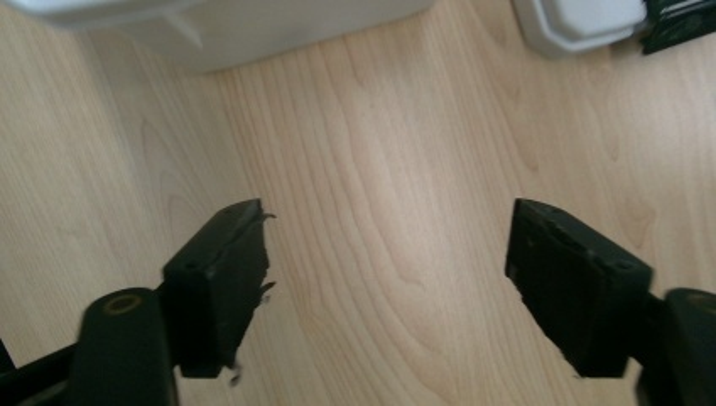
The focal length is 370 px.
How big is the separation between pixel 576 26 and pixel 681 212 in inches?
6.28

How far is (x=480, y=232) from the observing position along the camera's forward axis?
0.242 metres

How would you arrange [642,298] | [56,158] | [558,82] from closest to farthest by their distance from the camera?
[642,298], [56,158], [558,82]

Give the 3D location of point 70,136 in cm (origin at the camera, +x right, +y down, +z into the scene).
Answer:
(-16.4, -3.8, 20.8)

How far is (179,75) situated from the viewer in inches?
8.24

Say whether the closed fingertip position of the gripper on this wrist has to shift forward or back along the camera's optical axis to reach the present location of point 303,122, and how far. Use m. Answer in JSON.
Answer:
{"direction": "forward", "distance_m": 0.108}

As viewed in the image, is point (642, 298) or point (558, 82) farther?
point (558, 82)

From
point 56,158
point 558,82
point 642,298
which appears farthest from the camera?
point 558,82

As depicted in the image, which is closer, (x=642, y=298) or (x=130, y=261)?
(x=642, y=298)

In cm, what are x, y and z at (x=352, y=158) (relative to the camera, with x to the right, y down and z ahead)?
(-0.3, -2.7, 22.6)

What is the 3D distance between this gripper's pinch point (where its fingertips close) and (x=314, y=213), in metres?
0.121

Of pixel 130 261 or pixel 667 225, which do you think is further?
pixel 667 225

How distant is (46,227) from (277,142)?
143 mm

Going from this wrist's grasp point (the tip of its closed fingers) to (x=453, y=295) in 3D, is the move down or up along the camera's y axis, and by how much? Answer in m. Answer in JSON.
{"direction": "down", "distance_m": 0.055}

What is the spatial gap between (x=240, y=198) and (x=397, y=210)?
97 mm

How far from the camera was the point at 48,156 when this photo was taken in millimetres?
208

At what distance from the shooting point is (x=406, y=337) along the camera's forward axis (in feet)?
0.807

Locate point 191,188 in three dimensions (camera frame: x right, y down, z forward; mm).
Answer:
(-99, -8, 218)

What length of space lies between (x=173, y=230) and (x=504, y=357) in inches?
9.28

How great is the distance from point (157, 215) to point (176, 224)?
0.012m

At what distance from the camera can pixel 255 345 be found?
235 millimetres

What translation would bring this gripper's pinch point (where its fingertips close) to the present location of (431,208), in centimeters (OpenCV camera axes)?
(3.9, -0.2, 12.4)

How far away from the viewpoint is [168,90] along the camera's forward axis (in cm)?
21.0

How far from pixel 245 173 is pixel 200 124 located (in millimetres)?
38

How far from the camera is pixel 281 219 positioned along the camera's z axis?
0.226 meters

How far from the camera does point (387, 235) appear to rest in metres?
0.235

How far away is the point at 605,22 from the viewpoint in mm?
205
